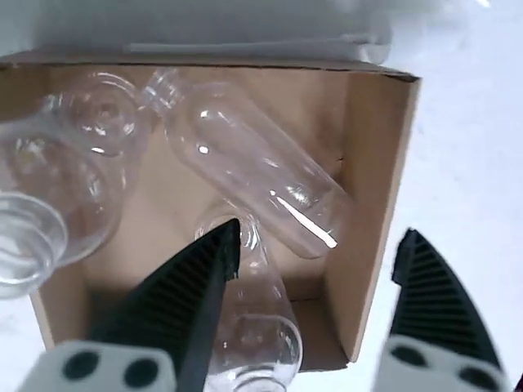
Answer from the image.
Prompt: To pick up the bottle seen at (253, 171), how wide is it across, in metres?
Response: 0.049 metres

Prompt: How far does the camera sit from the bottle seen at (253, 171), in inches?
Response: 8.1 inches

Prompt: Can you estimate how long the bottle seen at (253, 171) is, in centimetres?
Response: 11.9 centimetres

